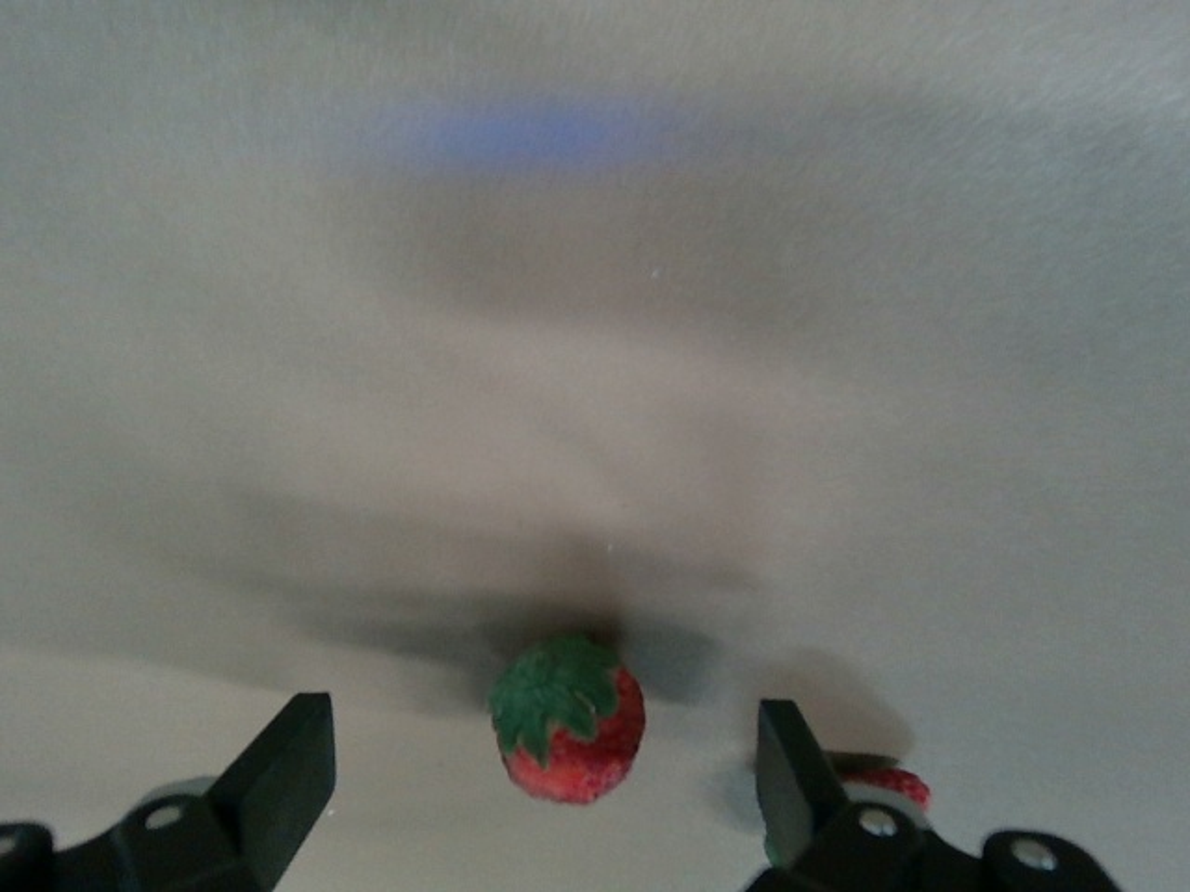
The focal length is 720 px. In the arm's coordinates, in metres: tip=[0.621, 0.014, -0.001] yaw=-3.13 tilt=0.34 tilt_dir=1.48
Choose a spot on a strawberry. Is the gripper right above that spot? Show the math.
Strawberry: pixel (568, 707)
Spot straight below the gripper: (552, 710)
Gap right in the picture ≈ 0.005 m
Gap up in the picture ≈ 0.020 m
Picture right, in the arm's axes = (cos(yaw), sin(yaw)) = (cos(-3.13), sin(-3.13)) = (-1.000, -0.012)
Picture up, in the arm's axes = (-sin(yaw), cos(yaw)) = (0.012, -1.000)
Move = gap right × picture right + gap up × picture up = 0.005 × (-1.000, -0.012) + 0.020 × (0.012, -1.000) = (-0.005, -0.020) m
New position = tip + move = (0.621, 0.014) + (-0.005, -0.020) = (0.616, -0.006) m
Distance to move = √((-0.005)² + (-0.020)²) = 0.021 m
Lined up (within 0.02 m)? 0.021 ≥ 0.02, so no
